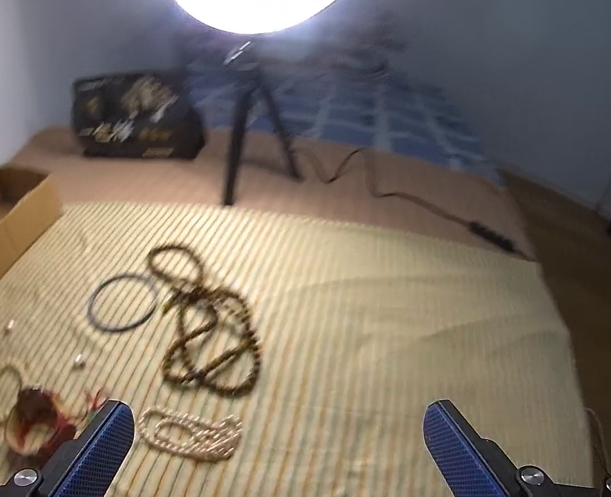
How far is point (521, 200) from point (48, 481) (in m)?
1.702

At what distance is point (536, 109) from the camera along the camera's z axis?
132.7cm

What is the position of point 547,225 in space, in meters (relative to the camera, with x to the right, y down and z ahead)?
(1.058, -0.143, 1.245)

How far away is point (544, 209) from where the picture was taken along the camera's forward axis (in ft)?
4.421

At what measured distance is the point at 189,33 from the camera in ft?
3.220

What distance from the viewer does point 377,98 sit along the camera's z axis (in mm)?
968

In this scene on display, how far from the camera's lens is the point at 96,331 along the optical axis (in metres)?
0.254

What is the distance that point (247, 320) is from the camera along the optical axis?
272mm

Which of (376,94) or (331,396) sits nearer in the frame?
(331,396)

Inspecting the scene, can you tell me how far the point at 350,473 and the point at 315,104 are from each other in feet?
2.696

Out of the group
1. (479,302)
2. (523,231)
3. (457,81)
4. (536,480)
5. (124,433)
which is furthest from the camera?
(457,81)

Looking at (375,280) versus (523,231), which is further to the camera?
(523,231)

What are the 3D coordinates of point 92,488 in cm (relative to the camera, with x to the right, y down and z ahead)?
(-5.5, 6.0, 6.0)

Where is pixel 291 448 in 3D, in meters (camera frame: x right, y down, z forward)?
(-0.008, 0.133, 0.204)

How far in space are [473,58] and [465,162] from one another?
1.022m

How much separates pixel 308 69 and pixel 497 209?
2.687 ft

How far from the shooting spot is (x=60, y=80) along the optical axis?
23.87 inches

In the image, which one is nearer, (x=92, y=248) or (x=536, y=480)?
(x=536, y=480)

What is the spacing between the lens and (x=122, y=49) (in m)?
0.787

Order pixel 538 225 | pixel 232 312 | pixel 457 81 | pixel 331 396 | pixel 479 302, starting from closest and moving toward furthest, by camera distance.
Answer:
pixel 331 396
pixel 232 312
pixel 479 302
pixel 538 225
pixel 457 81

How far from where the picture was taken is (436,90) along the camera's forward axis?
125.9 cm

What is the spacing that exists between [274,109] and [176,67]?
3.114ft

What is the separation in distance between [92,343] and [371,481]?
0.810 ft
